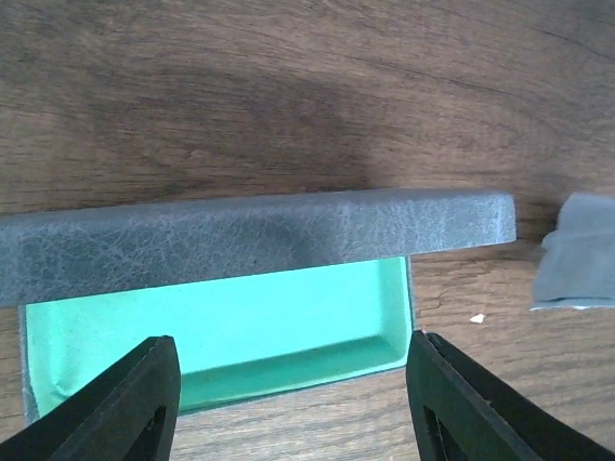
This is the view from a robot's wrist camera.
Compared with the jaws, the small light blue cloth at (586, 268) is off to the right.
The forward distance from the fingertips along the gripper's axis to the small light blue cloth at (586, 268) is 10 centimetres.
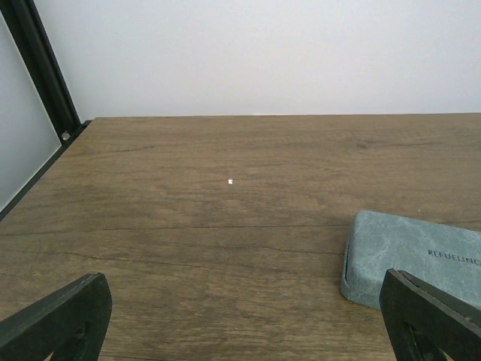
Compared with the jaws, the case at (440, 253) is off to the right.
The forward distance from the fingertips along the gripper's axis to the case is 9 centimetres.
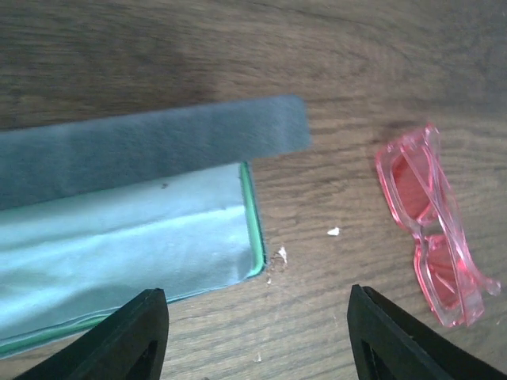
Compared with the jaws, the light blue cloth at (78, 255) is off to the left.
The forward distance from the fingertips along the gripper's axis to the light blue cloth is 5 centimetres.
